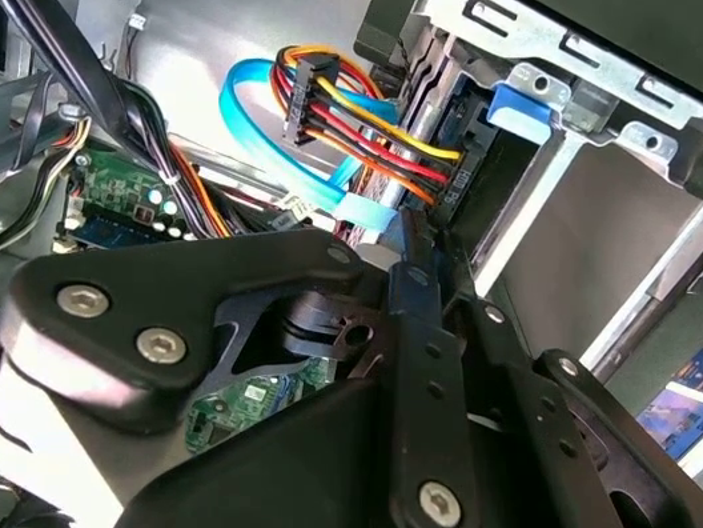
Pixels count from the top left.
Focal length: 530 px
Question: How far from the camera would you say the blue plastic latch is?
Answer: 134 millimeters.

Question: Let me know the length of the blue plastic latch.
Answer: 16 millimeters.

